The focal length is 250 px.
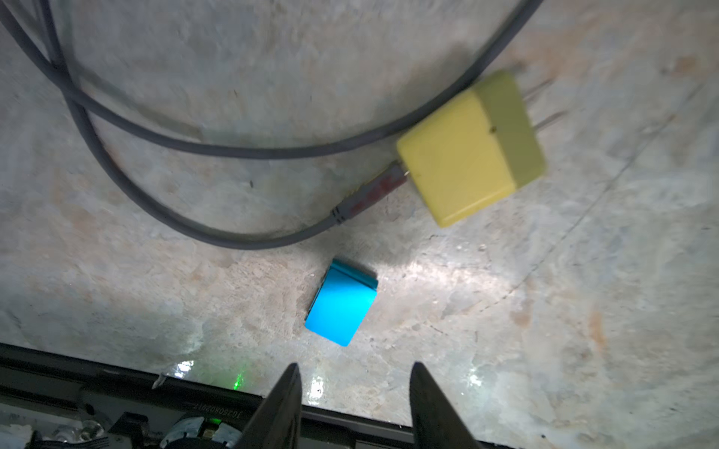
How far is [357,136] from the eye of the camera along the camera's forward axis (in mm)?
119

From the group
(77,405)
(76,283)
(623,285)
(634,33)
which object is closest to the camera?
(634,33)

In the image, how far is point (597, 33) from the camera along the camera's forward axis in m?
0.104

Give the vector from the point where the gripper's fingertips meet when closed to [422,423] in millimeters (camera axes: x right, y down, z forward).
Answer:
(21, 5, -19)

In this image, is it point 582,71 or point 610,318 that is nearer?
point 582,71

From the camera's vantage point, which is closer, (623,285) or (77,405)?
(623,285)

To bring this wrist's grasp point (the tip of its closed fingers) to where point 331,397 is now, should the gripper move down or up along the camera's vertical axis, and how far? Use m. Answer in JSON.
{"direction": "down", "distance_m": 0.057}

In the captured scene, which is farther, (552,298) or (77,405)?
(77,405)

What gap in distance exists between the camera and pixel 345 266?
0.458 feet

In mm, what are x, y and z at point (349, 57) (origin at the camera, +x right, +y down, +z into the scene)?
(-2, -72, 112)

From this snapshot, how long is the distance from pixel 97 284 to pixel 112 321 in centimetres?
2.6

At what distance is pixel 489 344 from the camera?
0.492 ft

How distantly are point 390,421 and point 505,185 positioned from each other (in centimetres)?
16.4

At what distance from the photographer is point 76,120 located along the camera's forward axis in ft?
0.411

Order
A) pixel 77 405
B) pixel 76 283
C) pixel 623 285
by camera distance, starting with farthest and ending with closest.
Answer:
pixel 77 405
pixel 76 283
pixel 623 285

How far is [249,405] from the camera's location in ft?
0.581

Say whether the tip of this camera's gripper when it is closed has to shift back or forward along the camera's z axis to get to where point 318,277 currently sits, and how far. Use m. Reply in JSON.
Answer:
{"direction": "forward", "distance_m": 0.050}

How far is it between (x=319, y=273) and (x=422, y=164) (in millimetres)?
81

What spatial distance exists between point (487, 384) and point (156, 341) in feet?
0.713

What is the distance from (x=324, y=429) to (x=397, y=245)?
0.442 feet

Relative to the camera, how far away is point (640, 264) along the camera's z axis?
0.130 m

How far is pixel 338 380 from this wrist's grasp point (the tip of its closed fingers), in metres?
0.083

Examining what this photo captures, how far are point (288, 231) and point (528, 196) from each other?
0.124 m

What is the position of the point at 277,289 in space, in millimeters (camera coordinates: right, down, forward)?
(-46, 34, 149)

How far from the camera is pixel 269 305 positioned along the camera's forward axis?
0.153 m

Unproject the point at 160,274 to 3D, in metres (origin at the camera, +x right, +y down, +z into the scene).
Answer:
(-0.117, 0.025, 0.152)

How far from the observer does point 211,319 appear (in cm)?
15.9
